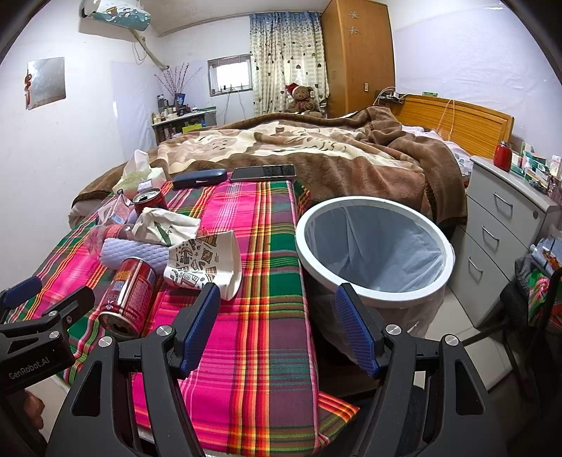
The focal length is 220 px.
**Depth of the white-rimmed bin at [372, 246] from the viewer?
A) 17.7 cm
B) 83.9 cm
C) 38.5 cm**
C)

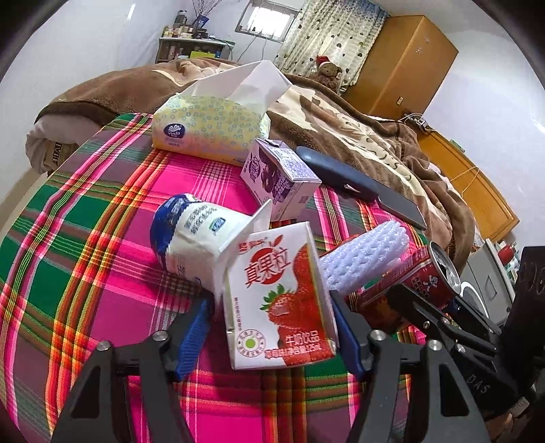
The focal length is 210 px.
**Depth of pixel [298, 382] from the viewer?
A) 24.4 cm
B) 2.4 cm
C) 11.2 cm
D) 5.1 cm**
C)

